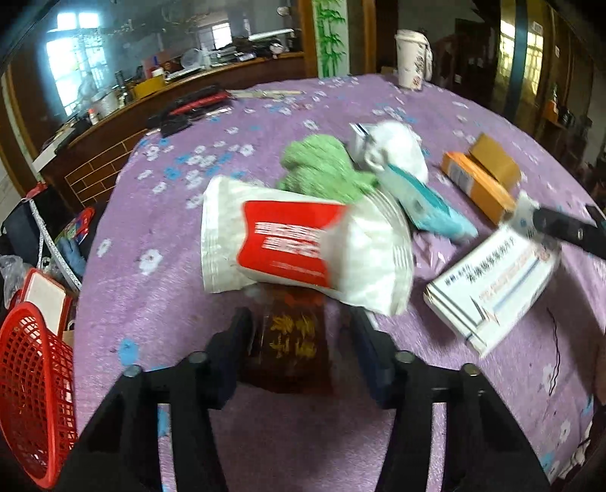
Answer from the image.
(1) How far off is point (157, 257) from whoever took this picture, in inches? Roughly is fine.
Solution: 7
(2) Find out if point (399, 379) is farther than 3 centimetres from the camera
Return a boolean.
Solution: True
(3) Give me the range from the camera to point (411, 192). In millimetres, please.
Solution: 123
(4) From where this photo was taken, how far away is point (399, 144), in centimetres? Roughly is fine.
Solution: 16
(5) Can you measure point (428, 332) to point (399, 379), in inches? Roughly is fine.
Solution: 3
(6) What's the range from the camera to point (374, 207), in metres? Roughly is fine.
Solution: 0.11
